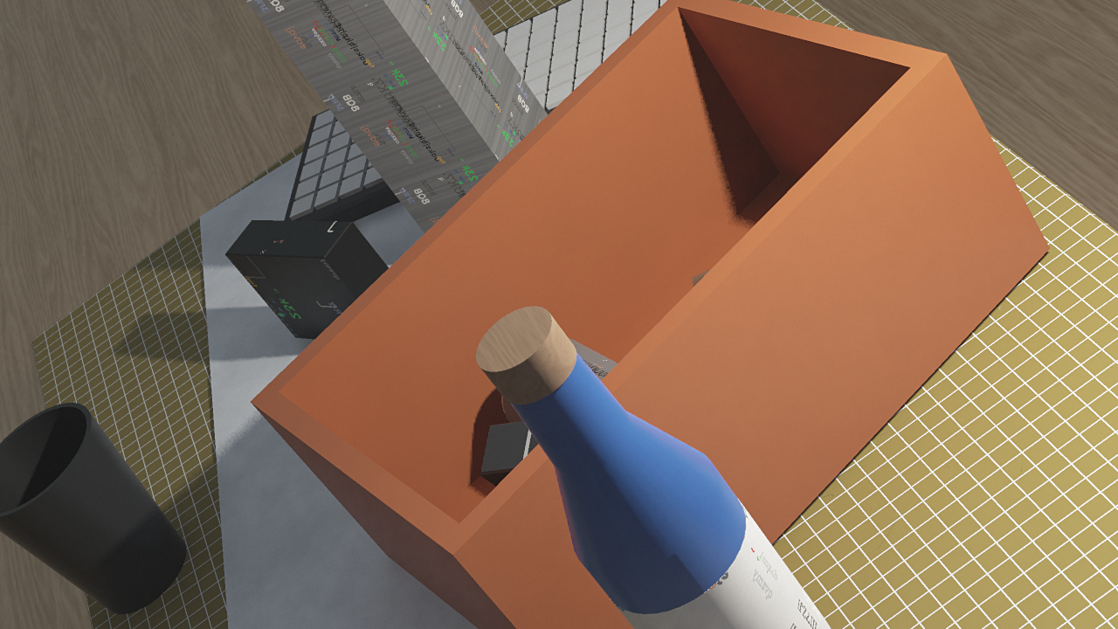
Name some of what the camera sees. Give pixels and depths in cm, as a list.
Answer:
- bottle [640,496]: 71.9 cm
- cup [86,510]: 108.0 cm

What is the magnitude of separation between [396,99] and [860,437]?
0.353m

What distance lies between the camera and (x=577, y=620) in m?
0.857

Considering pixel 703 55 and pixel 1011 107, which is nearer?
pixel 703 55

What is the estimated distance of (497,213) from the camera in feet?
3.303

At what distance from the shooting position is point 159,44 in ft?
11.319

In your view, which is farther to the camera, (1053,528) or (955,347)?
(955,347)

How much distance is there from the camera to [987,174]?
2.991 ft

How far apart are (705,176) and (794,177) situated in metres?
0.050

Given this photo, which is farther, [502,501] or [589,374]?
[502,501]

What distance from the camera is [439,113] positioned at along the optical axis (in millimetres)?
1128

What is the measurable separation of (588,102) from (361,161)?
33.4 cm

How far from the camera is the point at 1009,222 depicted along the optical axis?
92.7 cm

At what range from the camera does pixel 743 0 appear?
1.252 metres

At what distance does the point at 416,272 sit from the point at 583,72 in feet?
0.987

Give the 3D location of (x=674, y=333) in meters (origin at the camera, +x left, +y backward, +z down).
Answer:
(-0.047, -0.843, 0.008)

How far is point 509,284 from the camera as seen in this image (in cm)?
102.2

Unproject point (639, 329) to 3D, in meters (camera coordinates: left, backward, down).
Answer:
(-0.042, -1.060, 0.008)
